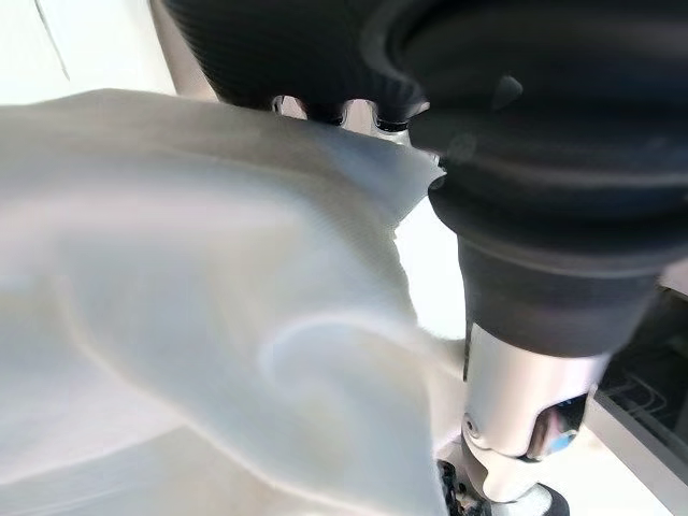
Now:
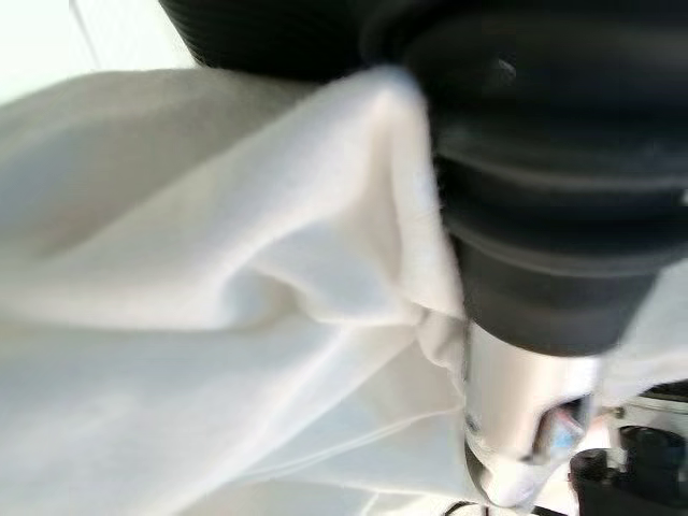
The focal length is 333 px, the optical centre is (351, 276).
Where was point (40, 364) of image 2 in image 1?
out of view
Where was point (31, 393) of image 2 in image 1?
out of view
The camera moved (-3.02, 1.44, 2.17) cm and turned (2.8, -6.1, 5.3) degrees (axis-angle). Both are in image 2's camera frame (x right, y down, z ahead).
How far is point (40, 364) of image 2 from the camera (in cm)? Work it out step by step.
Same point in image 1: out of view, so can't triangulate
Depth ≈ 9.2 cm
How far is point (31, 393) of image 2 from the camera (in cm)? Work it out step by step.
Same point in image 1: out of view, so can't triangulate
Depth ≈ 9.0 cm
